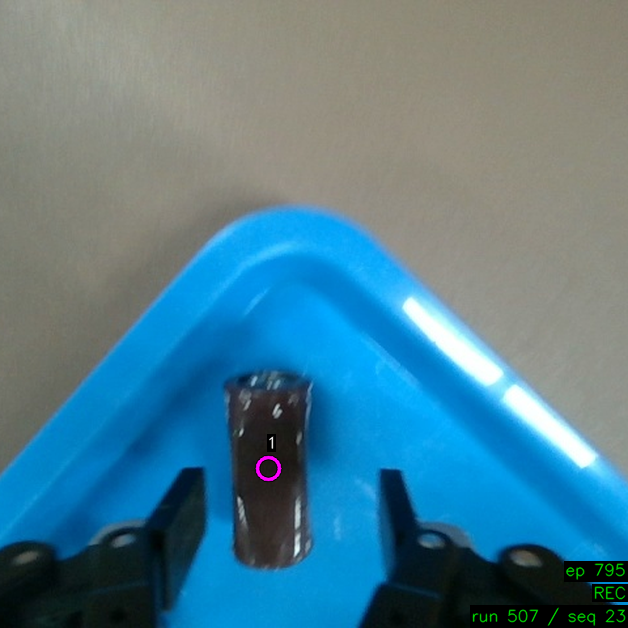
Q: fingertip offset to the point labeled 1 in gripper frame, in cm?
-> Left by 0.5 cm, up by 1.9 cm and back by 1.2 cm.
